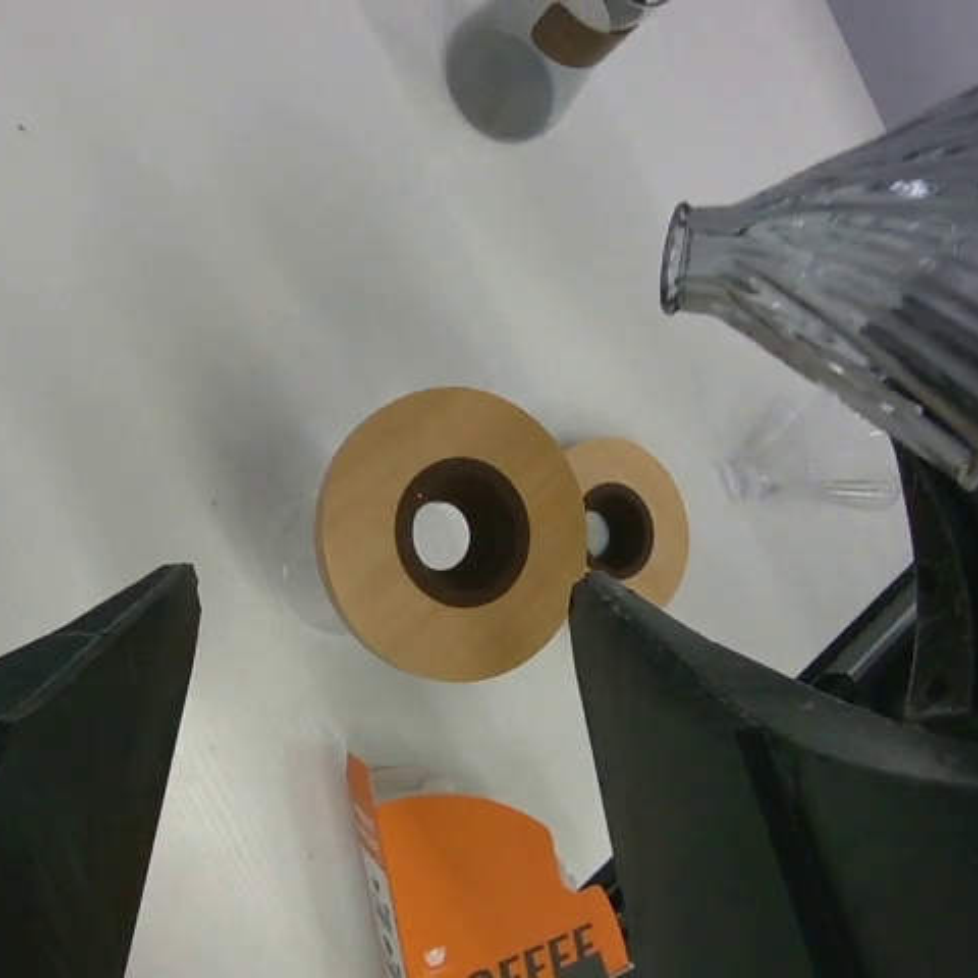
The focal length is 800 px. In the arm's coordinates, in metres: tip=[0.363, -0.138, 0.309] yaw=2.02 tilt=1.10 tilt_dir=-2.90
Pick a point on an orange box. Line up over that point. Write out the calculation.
Orange box: pixel (471, 897)
Spot straight below the gripper: (179, 622)
Gap right in the picture ≈ 0.146 m
Gap up in the picture ≈ -0.137 m
Picture right, in the arm's axes = (cos(yaw), sin(yaw)) = (cos(2.02), sin(2.02)) = (-0.434, 0.901)
Picture up, in the arm's axes = (-sin(yaw), cos(yaw)) = (-0.901, -0.434)
Move = gap right × picture right + gap up × picture up = 0.146 × (-0.434, 0.901) + (-0.137) × (-0.901, -0.434) = (0.060, 0.191) m
New position = tip + move = (0.363, -0.138) + (0.060, 0.191) = (0.423, 0.053) m
Distance to move = √(0.060² + 0.191²) = 0.200 m
Lined up before moving (within 0.02 m)? 0.200 ≥ 0.02, so no
